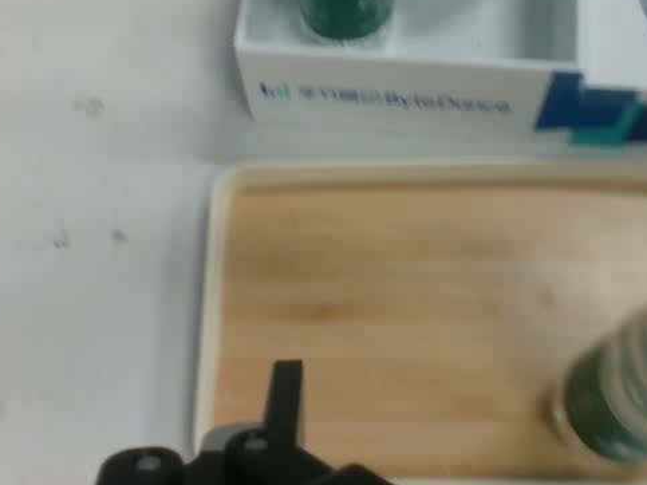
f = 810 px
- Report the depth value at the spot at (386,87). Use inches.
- approx. 19.1 inches
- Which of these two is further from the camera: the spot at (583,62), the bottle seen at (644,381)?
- the spot at (583,62)
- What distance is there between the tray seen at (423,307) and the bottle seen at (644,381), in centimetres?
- approx. 15.6 centimetres
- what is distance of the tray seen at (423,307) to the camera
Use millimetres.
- approx. 482 millimetres
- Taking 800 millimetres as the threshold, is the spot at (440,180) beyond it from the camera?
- no
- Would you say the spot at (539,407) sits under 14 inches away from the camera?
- no
